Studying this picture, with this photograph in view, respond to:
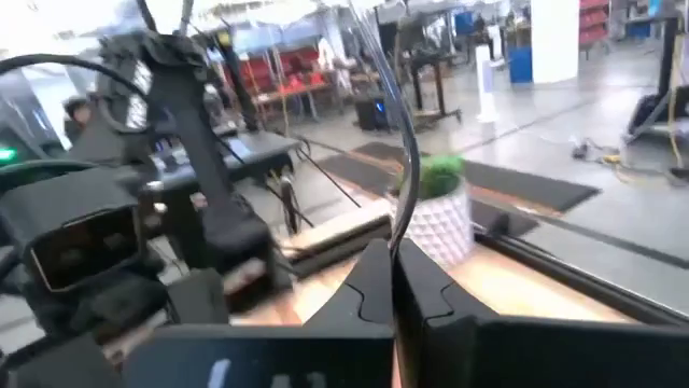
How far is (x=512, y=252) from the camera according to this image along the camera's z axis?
553mm

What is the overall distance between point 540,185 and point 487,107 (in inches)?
91.84

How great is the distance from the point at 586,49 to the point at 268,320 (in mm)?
6901

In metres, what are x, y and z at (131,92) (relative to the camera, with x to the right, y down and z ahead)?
(-0.216, -0.106, 0.347)

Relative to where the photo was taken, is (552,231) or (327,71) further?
(327,71)

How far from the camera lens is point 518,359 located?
0.115ft

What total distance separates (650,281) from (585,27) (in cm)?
547.1

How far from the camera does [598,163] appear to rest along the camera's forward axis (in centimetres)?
274.1

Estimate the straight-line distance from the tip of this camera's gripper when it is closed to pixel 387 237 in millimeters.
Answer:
571

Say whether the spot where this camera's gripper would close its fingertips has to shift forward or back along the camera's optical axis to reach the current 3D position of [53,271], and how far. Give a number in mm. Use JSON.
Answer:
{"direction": "forward", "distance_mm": 66}

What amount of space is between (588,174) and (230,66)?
2631 millimetres

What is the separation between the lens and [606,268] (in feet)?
5.57

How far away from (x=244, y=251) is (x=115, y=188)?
0.35 m

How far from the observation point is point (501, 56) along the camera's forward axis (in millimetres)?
5339

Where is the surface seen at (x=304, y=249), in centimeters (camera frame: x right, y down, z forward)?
(-8.4, 10.2, 68.8)

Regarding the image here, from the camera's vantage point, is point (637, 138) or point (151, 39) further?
point (637, 138)

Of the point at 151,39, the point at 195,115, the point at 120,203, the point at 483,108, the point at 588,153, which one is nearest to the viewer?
the point at 120,203

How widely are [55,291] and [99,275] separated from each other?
0.02m

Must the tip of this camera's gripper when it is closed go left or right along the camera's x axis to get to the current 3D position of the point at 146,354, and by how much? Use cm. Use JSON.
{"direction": "left", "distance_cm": 3.0}

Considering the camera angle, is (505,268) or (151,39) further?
(505,268)

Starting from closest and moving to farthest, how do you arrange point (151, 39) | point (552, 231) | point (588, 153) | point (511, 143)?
point (151, 39)
point (552, 231)
point (588, 153)
point (511, 143)

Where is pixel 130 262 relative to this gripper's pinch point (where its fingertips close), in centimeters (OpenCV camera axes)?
(-13.1, 1.8, 8.4)

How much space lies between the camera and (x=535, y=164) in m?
3.00

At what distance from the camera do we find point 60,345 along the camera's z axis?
16.7 centimetres

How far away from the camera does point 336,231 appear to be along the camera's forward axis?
2.407ft

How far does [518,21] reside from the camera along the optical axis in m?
5.24

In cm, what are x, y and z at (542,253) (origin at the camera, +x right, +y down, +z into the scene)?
(29.7, 8.6, 52.8)
